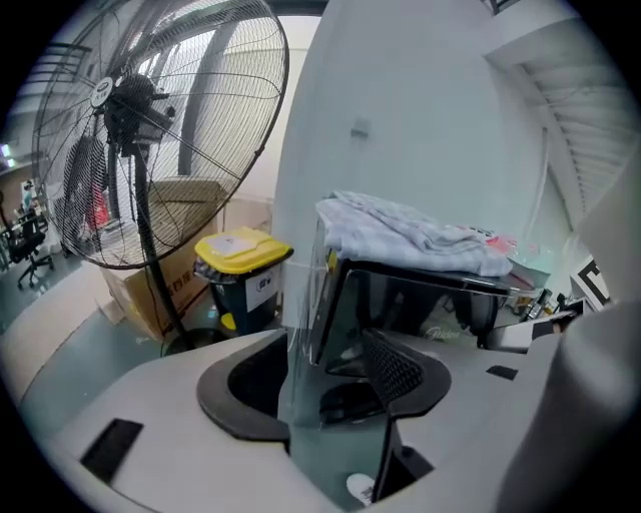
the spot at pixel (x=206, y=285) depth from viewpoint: 952 mm
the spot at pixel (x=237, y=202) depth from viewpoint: 1075 mm
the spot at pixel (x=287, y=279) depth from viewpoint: 802 mm
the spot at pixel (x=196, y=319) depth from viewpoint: 774 mm
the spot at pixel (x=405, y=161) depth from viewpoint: 703 mm
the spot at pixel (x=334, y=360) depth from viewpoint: 108 mm
